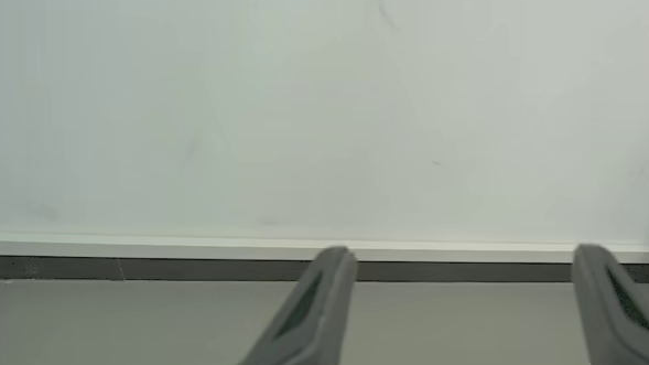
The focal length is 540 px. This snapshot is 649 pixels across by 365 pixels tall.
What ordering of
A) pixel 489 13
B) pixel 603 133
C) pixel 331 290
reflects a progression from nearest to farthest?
pixel 331 290 < pixel 489 13 < pixel 603 133

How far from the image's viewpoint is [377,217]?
691 mm

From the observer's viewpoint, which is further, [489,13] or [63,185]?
[63,185]

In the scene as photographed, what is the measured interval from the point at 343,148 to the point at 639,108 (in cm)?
35.3

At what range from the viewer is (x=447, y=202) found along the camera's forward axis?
0.671 m

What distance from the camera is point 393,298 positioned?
72.5 cm

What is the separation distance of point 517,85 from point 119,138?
43.9 centimetres

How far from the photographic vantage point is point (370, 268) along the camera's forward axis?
72.9 cm

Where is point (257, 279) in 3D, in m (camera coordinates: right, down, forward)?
(-0.086, 0.131, 0.752)

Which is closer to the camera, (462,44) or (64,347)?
(462,44)

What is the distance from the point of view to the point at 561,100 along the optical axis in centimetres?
58.2

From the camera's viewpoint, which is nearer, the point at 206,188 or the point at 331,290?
the point at 331,290

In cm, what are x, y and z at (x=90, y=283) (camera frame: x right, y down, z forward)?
(-29.1, 13.1, 75.6)

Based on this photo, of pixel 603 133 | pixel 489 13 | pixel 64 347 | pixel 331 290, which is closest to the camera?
pixel 331 290

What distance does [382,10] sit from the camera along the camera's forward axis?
1.788ft

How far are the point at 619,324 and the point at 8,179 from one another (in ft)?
2.383

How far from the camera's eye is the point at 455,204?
0.672m

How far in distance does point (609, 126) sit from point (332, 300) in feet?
1.999

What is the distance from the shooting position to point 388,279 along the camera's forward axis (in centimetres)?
74.6

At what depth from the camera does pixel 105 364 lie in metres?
0.656

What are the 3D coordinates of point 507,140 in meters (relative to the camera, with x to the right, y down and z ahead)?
(0.216, -0.051, 0.615)

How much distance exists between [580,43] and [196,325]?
55.7 cm

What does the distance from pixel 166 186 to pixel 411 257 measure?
1.013ft
